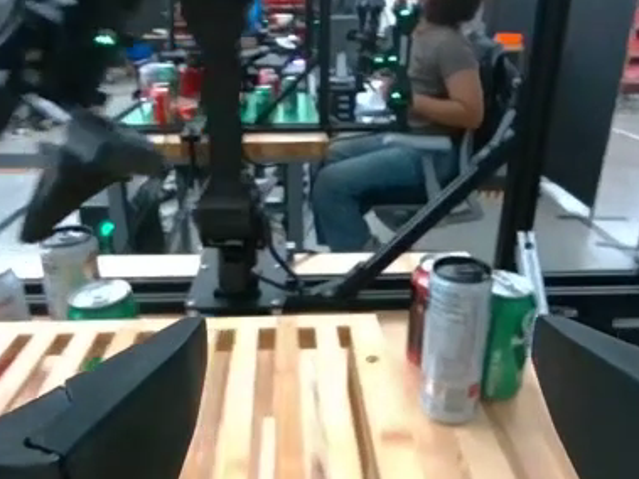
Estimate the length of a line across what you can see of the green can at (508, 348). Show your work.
Real size ≈ 12.8 cm
Edges: (504, 398), (516, 273)
Apparent size = √((516 - 504)² + (398 - 273)²) = 126 px
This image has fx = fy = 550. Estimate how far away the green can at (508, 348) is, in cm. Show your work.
Depth = focal length × real size / apparent size = 550 × 12.8 / 126 = 55.9 cm
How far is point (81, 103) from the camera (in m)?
0.353
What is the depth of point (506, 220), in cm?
72.1
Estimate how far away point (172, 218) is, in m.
2.812
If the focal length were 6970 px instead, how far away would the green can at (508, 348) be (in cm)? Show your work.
Depth = focal length × real size / apparent size = 6970 × 12.8 / 126 = 708.1 cm
